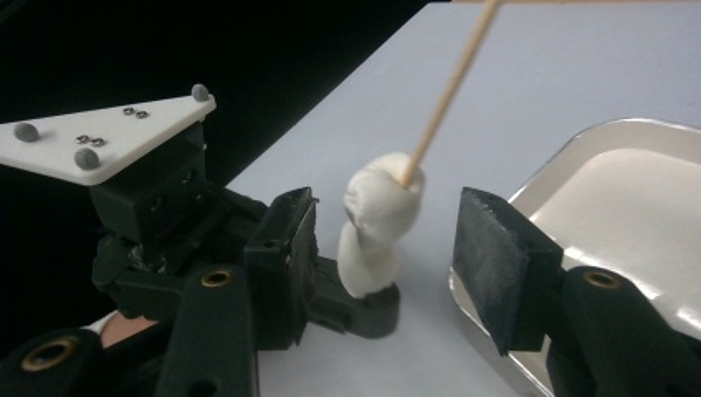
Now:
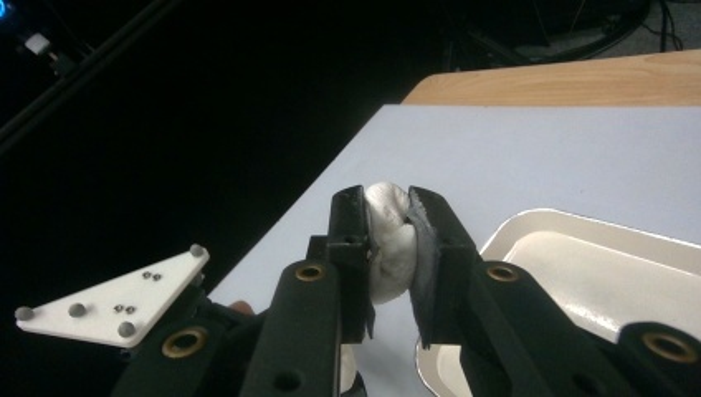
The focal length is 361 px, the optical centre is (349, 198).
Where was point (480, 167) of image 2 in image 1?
[547, 74]
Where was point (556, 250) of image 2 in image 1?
[644, 172]
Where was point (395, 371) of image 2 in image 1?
[419, 290]
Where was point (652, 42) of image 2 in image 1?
out of view
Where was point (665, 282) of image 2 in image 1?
out of view
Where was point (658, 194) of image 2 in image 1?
out of view
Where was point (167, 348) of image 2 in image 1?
on the gripper
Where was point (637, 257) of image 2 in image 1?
out of view
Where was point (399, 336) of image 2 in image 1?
[426, 254]
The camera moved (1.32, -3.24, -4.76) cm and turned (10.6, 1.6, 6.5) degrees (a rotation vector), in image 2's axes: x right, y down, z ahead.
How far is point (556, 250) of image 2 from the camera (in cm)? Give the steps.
Match in image 1: (644, 172)
Lens distortion: small
Corrected for the turn = (644, 172) rotated by (-10.6, -1.6, -6.5) degrees = (625, 207)
Shift in x = 625 - 556 = 69 px
Pixels from centre = 625 - 349 = 276 px
Depth = (focal length * move right - pixels from centre * move ahead) / shift = (361 * 1.32 - 276 * (-4.76)) / 69 = (476.52 - (-1313.76)) / 69 = 1790.28 / 69 = 25.9 cm
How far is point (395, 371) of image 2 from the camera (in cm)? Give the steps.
Match in image 1: (419, 290)
Lens distortion: small
Corrected for the turn = (419, 290) rotated by (-10.6, -1.6, -6.5) degrees = (427, 356)
Shift in x = 427 - 395 = 32 px
Pixels from centre = 427 - 349 = 78 px
Depth = (focal length * move right - pixels from centre * move ahead) / shift = (361 * 1.32 - 78 * (-4.76)) / 32 = (476.52 - (-371.28)) / 32 = 847.8 / 32 = 26.5 cm
